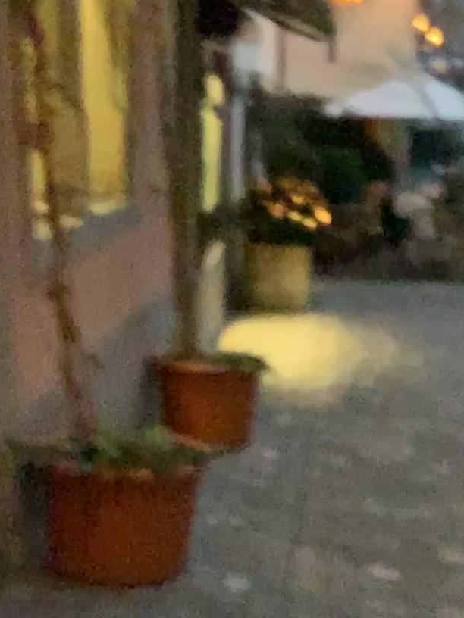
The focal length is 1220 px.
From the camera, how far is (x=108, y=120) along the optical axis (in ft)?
16.2

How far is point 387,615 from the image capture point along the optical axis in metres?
3.32

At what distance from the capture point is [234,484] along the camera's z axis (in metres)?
4.62

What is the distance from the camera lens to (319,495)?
4.51 metres

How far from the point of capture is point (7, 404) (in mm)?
3519

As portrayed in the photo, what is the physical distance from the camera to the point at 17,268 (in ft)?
11.6
